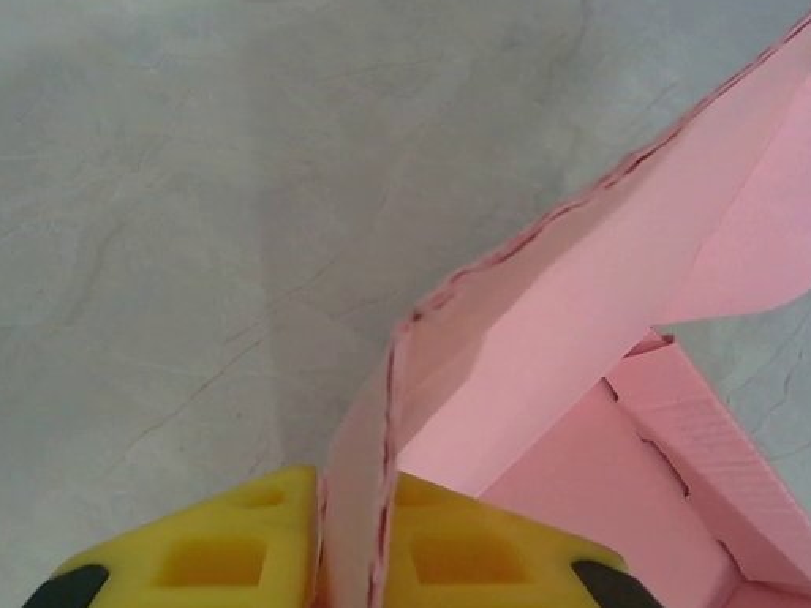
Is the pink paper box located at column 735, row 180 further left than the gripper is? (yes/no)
No
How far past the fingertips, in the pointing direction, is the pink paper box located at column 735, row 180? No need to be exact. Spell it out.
Eight centimetres
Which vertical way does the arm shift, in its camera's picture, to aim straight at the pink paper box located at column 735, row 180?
Up
